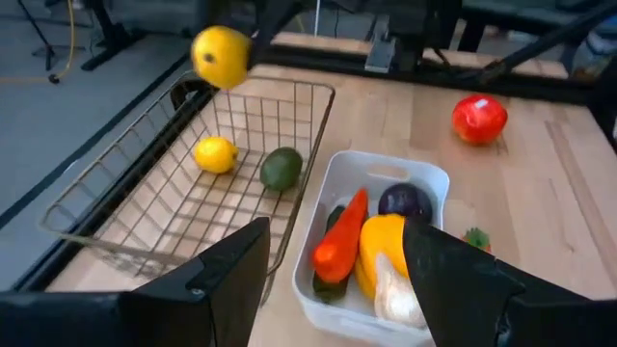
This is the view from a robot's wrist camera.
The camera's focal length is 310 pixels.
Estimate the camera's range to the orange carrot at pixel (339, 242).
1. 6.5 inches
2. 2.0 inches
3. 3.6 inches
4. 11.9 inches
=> 4.
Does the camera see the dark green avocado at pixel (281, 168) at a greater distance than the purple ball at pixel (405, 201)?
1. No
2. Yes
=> 2.
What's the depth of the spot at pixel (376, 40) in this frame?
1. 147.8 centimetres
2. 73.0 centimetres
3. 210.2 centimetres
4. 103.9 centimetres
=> 2.
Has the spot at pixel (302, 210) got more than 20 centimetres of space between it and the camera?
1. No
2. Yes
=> 2.
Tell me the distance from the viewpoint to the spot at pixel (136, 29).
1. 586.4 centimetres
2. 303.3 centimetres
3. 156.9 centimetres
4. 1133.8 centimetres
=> 2.
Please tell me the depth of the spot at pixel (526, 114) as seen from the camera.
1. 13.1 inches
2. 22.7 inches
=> 2.
